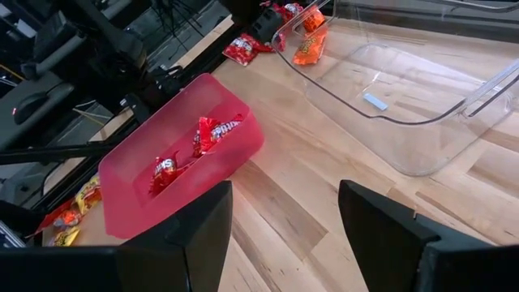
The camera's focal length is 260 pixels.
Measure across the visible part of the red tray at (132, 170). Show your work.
Physical size ≈ 25.3 cm
Edges: (105, 218), (242, 102)
Apparent size = √((242 - 105)² + (218 - 102)²) = 180 px
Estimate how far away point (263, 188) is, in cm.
36.0
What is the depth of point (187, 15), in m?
3.446
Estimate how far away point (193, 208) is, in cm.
7.7
